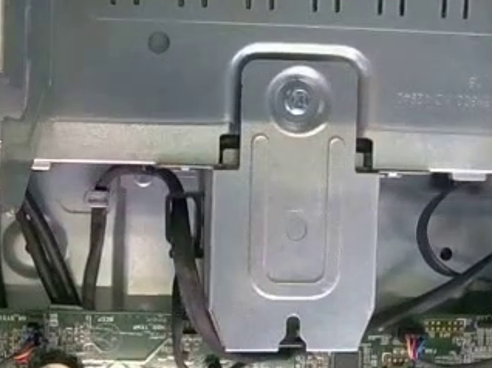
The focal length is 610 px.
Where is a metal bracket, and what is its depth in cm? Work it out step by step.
Position in the image: (294, 214)
Edge pixels: (291, 315), (296, 62)
Apparent span = sqrt((296 - 291)^2 + (315 - 62)^2) = 253 px
True span: about 7.3 cm
Distance = focal length * true span / apparent span = 610 * 7.3 / 253 = 17.6 cm
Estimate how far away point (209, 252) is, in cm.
17.7
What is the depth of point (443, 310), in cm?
27.5
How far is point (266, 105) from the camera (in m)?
0.176
